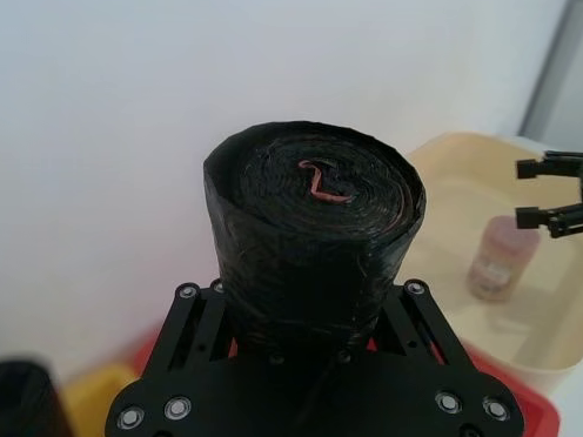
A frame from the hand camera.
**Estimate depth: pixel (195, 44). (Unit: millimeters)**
Pixel (195, 44) sits about 260 millimeters away.

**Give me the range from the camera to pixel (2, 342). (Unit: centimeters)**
Close to 26 centimeters.

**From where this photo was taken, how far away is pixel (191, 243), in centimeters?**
34 centimeters or so.

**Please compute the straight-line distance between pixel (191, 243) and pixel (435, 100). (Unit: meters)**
The distance is about 0.37 meters.

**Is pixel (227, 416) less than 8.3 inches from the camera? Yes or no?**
Yes.

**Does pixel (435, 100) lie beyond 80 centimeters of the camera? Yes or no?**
No.

